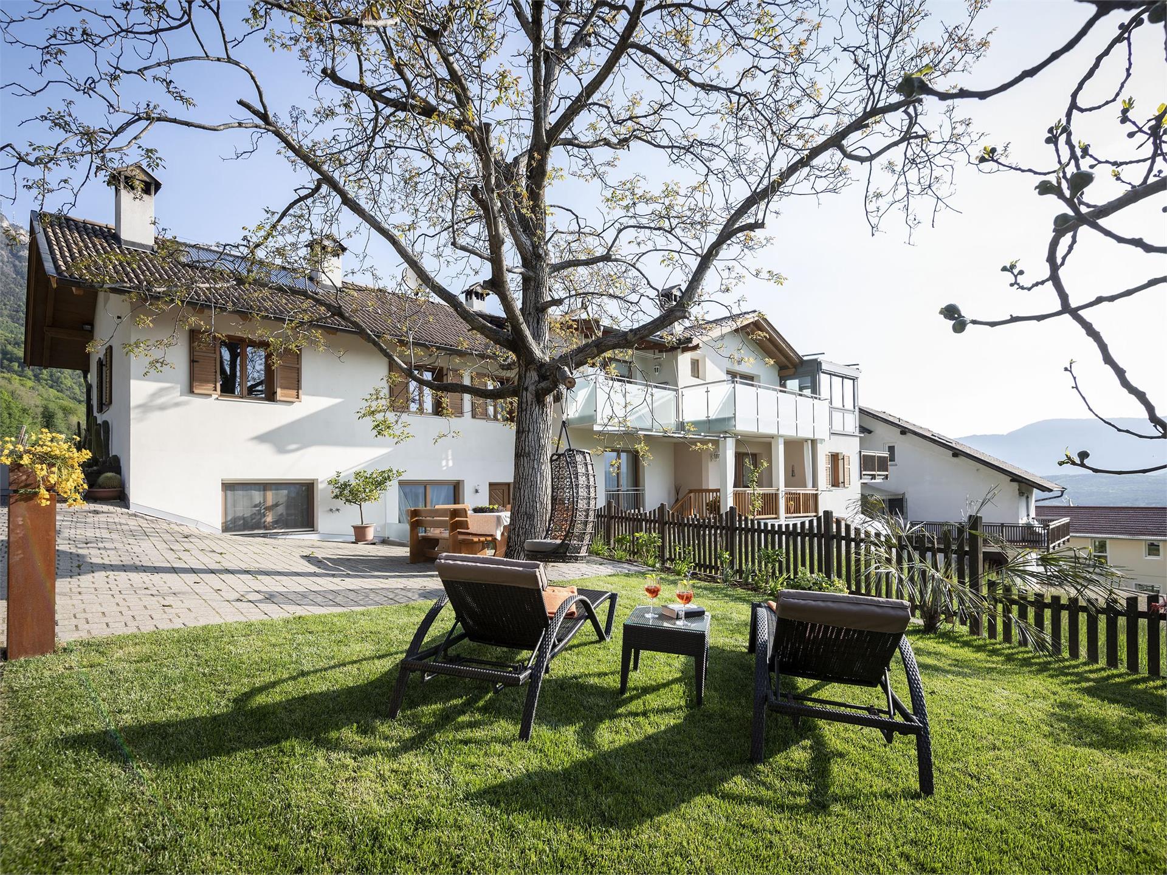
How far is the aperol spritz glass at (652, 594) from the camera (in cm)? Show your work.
Opposite edges: (651, 575), (649, 614)
Real size ≈ 33.9 cm
Size in pixels = √((651 − 649)² + (614 − 575)²) = 39 px
Focal length ≈ 580 px
Distance = focal length × real size ÷ size in pixels = 580 × 33.9 ÷ 39 = 504.2 cm
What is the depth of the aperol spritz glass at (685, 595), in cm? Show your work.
Opposite edges: (681, 580), (688, 606)
Real size ≈ 22.3 cm
Size in pixels = √((688 − 681)² + (606 − 580)²) = 27 px
Distance = focal length × real size ÷ size in pixels = 580 × 22.3 ÷ 27 = 479.0 cm
